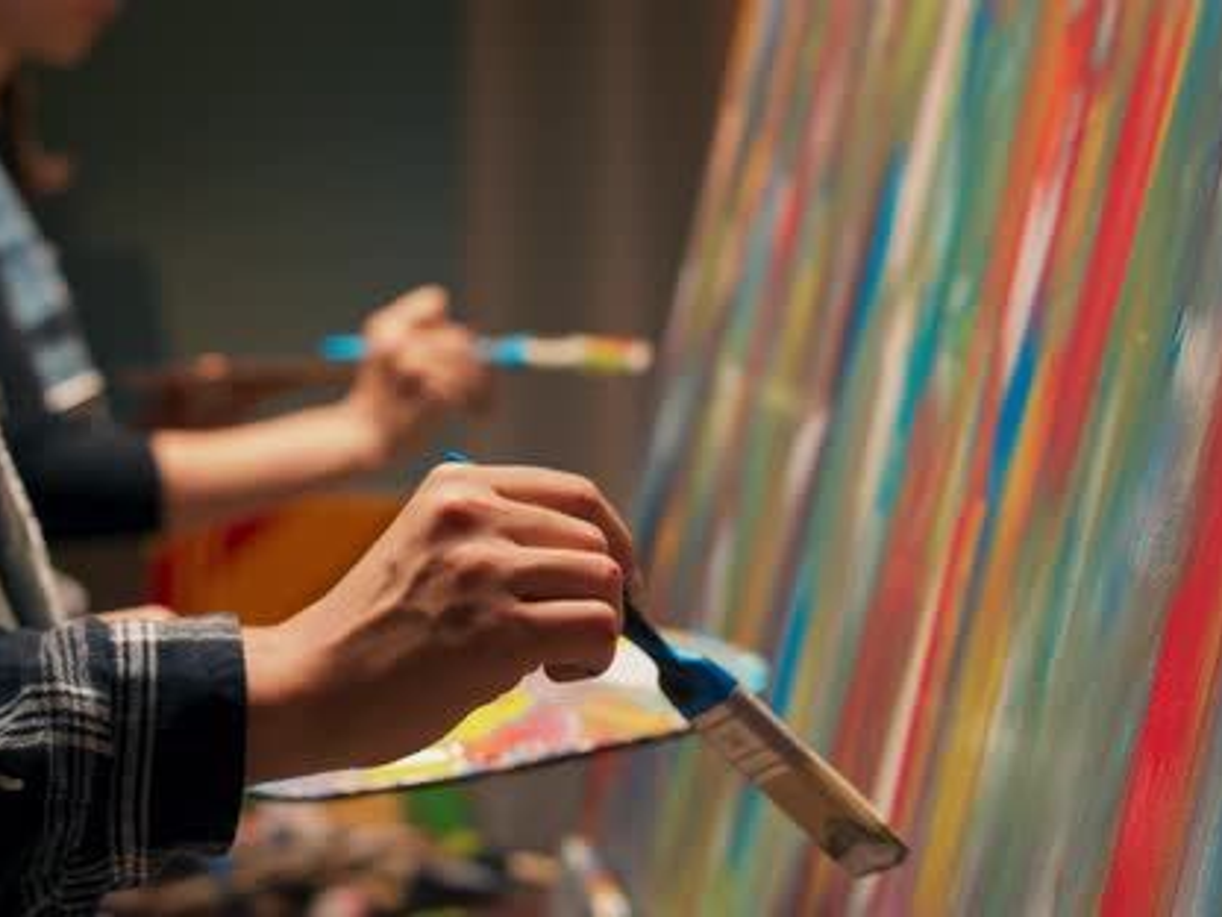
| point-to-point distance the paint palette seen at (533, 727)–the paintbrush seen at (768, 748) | 217 mm |
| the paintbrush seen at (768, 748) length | 209 mm |
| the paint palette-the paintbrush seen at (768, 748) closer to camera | the paintbrush |
